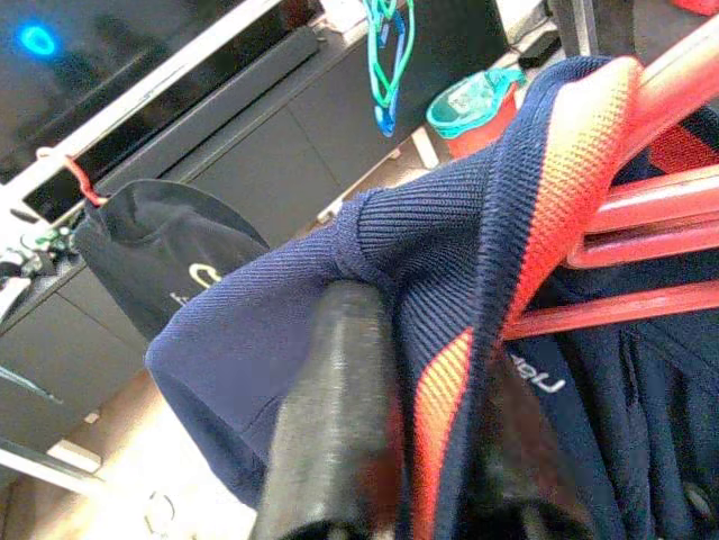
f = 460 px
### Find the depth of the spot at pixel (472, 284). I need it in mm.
66 mm

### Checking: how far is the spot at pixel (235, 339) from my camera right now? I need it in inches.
4.6 in

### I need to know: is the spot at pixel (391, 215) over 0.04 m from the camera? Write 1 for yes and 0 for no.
1

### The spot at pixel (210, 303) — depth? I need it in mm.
114 mm

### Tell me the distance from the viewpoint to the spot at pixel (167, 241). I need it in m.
0.547 m

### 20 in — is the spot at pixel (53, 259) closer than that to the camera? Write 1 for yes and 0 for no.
0

